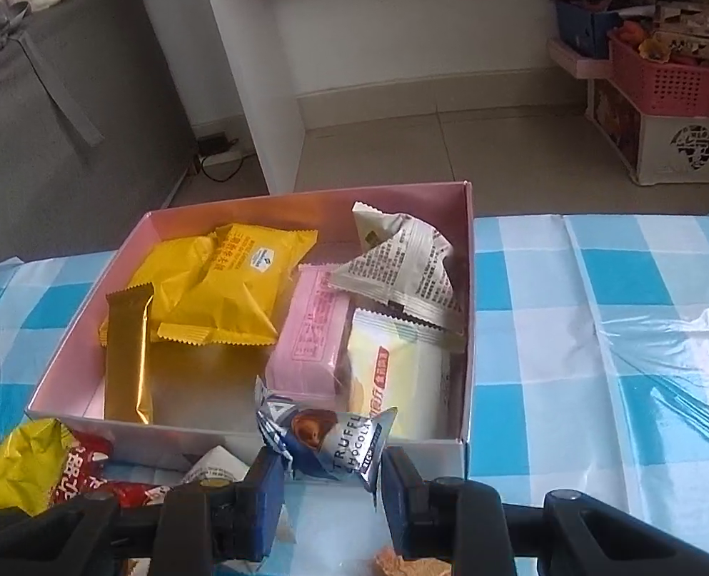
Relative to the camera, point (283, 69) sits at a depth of 1.135 meters.
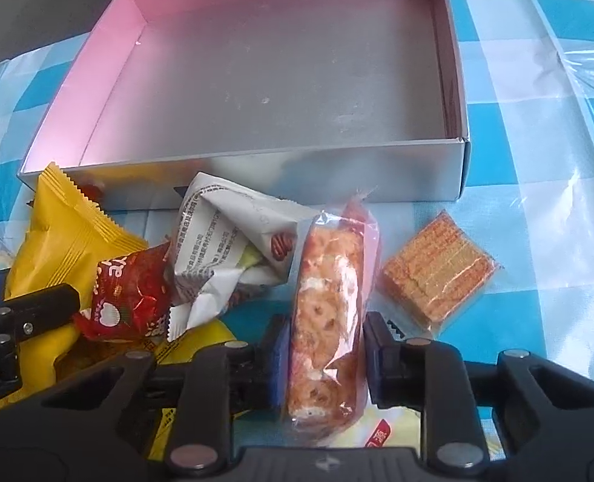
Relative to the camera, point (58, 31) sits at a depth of 0.625 meters.
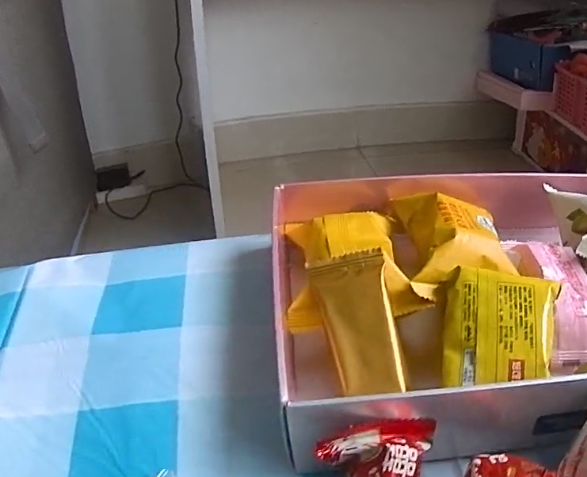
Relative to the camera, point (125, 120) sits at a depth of 1.195 meters.
